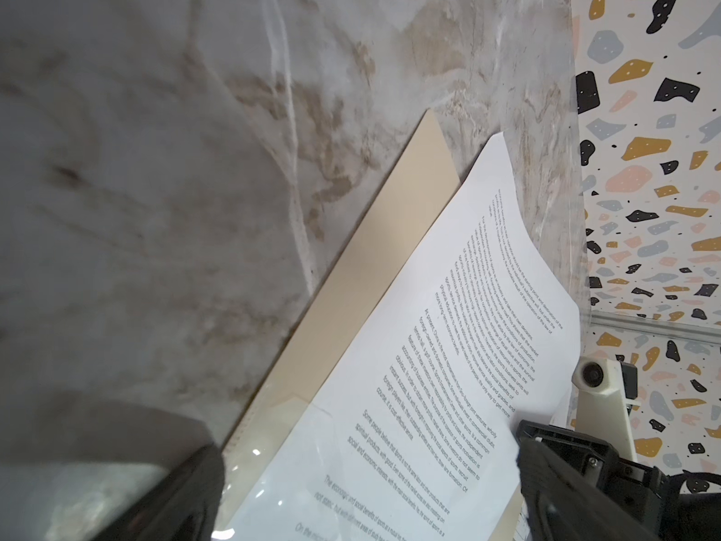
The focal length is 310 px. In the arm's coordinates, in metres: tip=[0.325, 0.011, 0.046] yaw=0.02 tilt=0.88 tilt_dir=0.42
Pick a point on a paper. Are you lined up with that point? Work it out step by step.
Paper: at (391, 469)
Spot straight below the gripper: (294, 418)
Error right in the picture ≈ 0.061 m
Error up in the picture ≈ -0.055 m
Picture right, in the arm's axes = (cos(yaw), sin(yaw)) = (cos(0.02), sin(0.02)) = (1.000, 0.020)
Picture up, in the arm's axes = (-sin(yaw), cos(yaw)) = (-0.020, 1.000)
Move = error right × picture right + error up × picture up = 0.061 × (1.000, 0.020) + (-0.055) × (-0.020, 1.000) = (0.062, -0.054) m
Target = tip + move = (0.325, 0.011) + (0.062, -0.054) = (0.387, -0.043) m
Distance to move = √(0.062² + (-0.054)²) = 0.082 m
Lined up (within 0.02 m)? 0.082 ≥ 0.02, so no
